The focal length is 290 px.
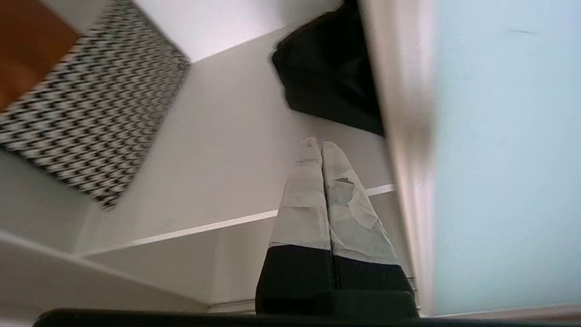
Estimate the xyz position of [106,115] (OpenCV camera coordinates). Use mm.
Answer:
(-327, -84, 508)

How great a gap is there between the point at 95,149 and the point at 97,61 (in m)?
0.154

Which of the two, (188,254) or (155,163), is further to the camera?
(188,254)

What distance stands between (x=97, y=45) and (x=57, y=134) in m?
0.172

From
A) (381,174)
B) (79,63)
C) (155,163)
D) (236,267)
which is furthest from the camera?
(236,267)

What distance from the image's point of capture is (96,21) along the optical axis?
0.504 meters

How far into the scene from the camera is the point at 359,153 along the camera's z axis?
1.365 feet

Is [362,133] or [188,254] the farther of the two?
[188,254]

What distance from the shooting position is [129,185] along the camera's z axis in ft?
1.814

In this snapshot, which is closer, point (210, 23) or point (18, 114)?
point (18, 114)

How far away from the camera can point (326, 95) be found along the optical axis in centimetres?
40.8

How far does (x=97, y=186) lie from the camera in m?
0.503

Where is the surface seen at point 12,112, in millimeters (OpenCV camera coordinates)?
(-392, -70, 402)

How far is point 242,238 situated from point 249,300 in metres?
0.200

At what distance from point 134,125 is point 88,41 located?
0.156 meters

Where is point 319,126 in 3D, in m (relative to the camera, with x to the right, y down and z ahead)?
(0.044, -0.059, 0.467)

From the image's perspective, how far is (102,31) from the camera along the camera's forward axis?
51.0 cm

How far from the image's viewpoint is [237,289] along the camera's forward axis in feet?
2.814

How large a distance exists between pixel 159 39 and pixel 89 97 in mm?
221

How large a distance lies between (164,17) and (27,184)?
41.8 cm

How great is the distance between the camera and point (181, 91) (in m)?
0.676

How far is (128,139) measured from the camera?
0.544 meters

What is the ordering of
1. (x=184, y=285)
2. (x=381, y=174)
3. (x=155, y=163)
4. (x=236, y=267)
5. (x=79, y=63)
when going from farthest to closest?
(x=236, y=267) > (x=184, y=285) > (x=155, y=163) > (x=79, y=63) > (x=381, y=174)
